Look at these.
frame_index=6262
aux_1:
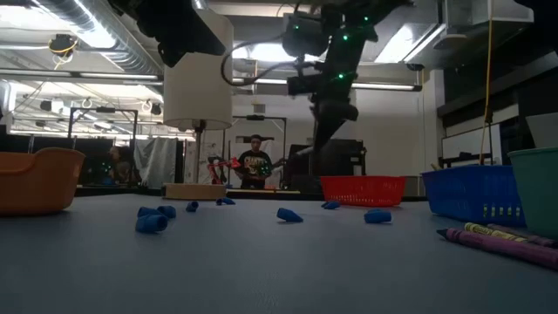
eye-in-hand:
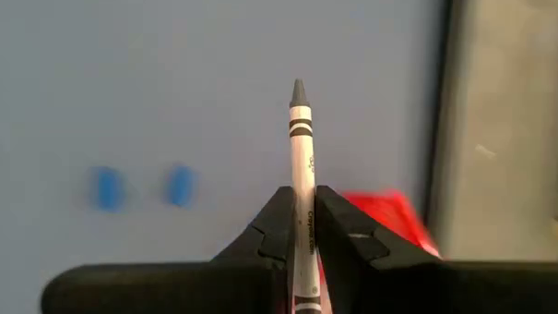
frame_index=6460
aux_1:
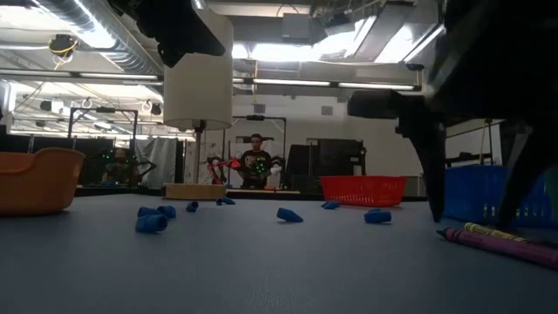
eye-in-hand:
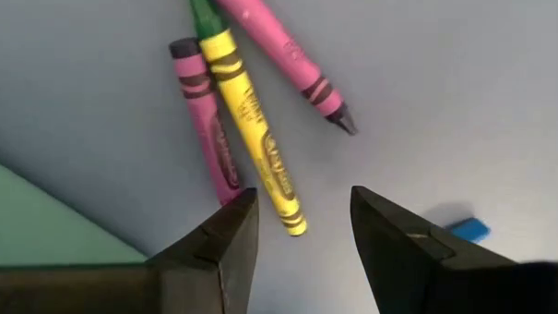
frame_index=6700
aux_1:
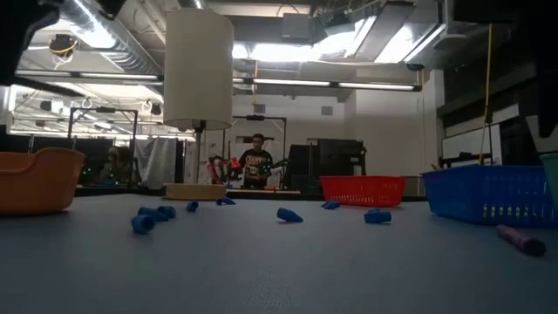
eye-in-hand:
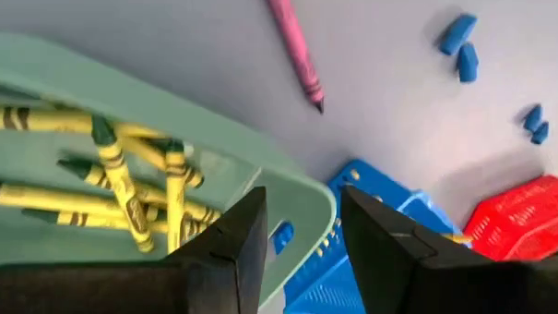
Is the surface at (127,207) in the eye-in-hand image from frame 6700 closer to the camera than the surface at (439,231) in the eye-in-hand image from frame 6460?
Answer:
nope
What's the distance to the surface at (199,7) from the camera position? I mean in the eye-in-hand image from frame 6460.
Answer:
7.5 cm
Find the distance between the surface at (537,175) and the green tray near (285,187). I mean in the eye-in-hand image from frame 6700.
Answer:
40.0 cm
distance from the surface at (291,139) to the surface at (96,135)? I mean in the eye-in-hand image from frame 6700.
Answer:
10.3 cm
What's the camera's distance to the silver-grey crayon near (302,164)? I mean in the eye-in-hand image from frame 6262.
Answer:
10.1 cm
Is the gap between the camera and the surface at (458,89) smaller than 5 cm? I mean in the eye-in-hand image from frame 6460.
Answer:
nope
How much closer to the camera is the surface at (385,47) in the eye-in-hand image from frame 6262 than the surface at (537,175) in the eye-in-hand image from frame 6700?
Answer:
14.2 cm
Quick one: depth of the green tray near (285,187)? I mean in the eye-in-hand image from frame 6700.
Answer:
15.8 cm
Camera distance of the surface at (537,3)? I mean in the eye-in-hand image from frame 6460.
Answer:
9.4 cm
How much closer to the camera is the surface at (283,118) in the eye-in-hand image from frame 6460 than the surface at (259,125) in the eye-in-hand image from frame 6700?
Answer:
6.6 cm
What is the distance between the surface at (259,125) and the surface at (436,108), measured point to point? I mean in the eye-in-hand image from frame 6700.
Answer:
14.2 cm
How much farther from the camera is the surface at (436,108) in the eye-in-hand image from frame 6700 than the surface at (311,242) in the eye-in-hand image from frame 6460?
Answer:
9.1 cm
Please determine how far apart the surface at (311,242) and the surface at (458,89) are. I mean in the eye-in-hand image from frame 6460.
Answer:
8.3 cm
